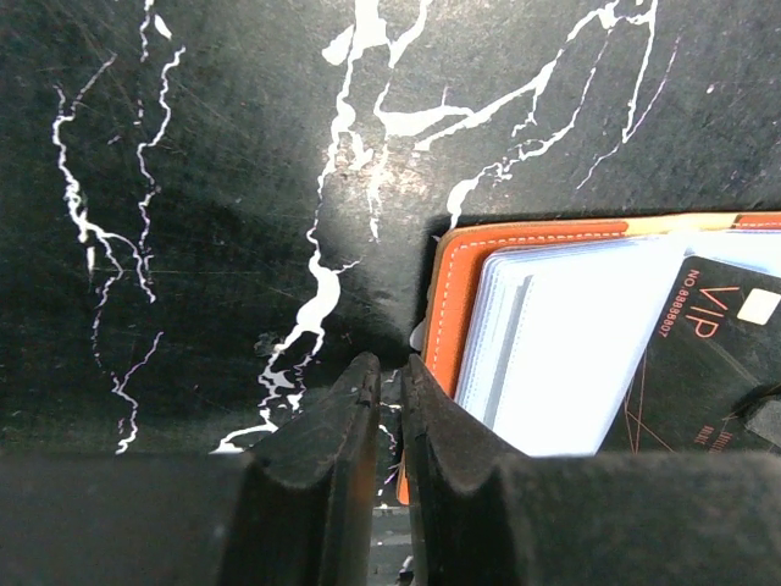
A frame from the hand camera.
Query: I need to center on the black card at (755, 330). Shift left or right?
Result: Right
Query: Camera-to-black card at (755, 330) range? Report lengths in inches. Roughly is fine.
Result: 6 in
